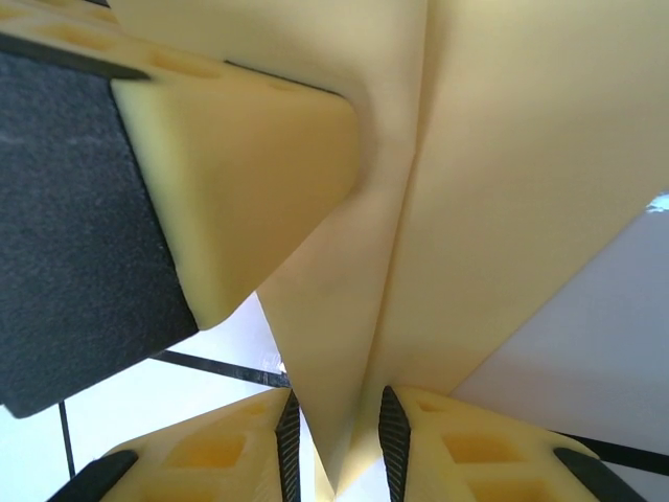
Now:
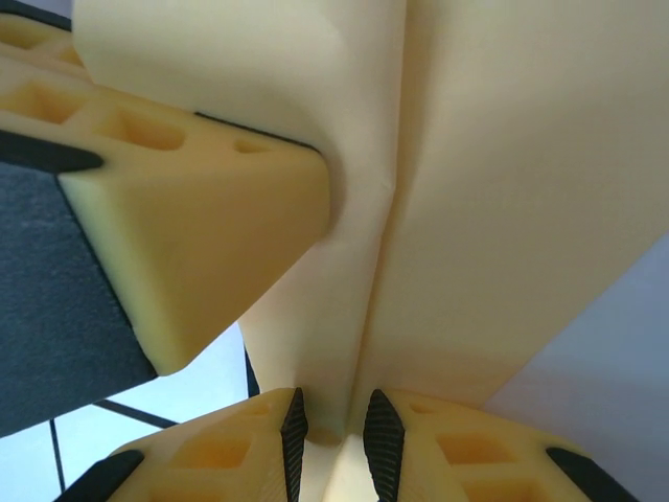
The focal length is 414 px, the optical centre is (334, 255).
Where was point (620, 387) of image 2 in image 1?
out of view
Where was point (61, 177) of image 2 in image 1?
moved
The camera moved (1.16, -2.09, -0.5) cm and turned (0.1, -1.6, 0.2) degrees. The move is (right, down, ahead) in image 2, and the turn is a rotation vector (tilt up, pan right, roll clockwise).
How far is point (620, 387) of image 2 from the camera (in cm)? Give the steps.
Match in image 1: out of view, so can't triangulate
Depth by eye ≈ 6.9 cm
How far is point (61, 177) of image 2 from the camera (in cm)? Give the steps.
Match in image 1: it moved, so can't triangulate
Depth by eye ≈ 3.9 cm
